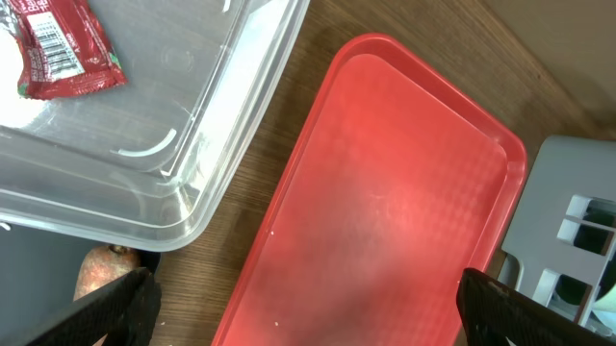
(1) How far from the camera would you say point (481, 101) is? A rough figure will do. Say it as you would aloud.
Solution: fourteen inches
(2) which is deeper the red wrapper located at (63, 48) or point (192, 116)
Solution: point (192, 116)
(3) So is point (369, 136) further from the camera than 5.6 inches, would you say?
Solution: yes
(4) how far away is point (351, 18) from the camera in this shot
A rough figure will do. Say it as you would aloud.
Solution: ten inches
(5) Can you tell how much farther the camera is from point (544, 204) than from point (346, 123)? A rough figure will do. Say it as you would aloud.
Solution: four inches
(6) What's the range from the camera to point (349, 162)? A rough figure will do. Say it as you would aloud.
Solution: eleven inches
